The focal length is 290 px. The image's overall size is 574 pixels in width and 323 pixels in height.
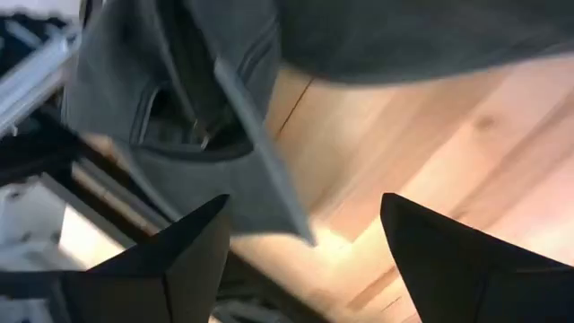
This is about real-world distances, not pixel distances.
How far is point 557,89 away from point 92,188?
1.197 ft

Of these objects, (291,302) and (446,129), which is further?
(291,302)

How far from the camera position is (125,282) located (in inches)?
1.80

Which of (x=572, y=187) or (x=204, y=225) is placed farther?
(x=572, y=187)

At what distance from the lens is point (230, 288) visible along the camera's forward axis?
0.265 meters

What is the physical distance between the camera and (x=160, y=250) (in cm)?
6.5

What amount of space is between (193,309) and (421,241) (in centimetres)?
6.3

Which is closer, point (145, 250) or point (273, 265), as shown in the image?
point (145, 250)

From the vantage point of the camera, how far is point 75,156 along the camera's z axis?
27.7 centimetres

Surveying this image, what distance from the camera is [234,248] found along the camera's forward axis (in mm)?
273

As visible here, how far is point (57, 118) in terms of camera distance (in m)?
0.282

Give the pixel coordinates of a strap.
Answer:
(195,89)

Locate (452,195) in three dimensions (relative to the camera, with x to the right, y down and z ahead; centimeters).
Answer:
(10.8, 2.1, 18.8)

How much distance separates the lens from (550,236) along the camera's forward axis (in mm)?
175

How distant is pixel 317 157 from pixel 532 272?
16.5cm

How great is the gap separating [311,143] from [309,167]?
0.019 m

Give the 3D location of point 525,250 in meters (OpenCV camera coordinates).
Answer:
(0.054, 0.020, 0.065)

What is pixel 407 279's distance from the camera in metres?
0.090
